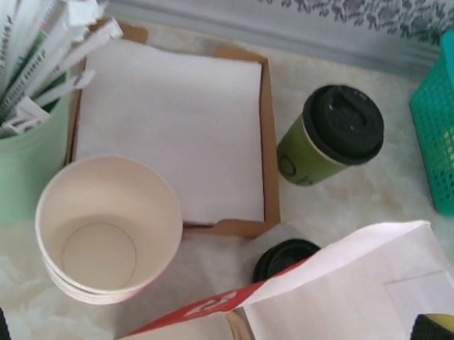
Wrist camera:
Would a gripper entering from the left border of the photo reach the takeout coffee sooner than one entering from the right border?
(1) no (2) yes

1

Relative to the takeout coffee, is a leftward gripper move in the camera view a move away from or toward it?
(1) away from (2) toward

1

